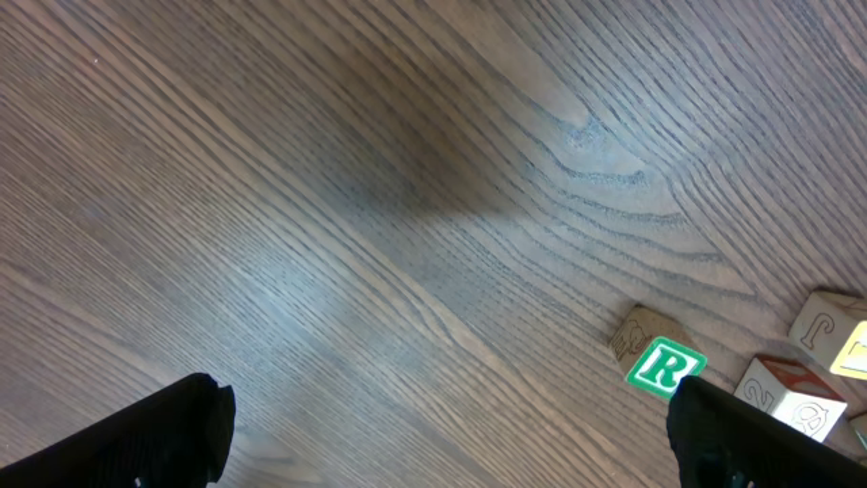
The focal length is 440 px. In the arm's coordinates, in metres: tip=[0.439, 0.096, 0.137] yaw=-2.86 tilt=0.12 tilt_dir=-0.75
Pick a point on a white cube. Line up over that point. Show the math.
White cube: at (829, 327)
Going straight down, the gripper lands at: (451, 215)
Error right in the image: about 0.186 m
Error up in the image: about -0.043 m
Image right, in the arm's axes = (cos(yaw), sin(yaw)) = (cos(-2.86), sin(-2.86)) = (-0.961, -0.278)
Image up, in the arm's axes = (-sin(yaw), cos(yaw)) = (0.278, -0.961)
Move = error right * image right + error up * image up = 0.186 * (-0.961, -0.278) + (-0.043) * (0.278, -0.961) = (-0.191, -0.010) m
Goal = tip + move = (0.439, 0.096) + (-0.191, -0.010) = (0.248, 0.086) m
Length of the move = sqrt((-0.191)^2 + (-0.010)^2) = 0.191 m
Already lined up (within 0.02 m)? 0.191 >= 0.02, so no
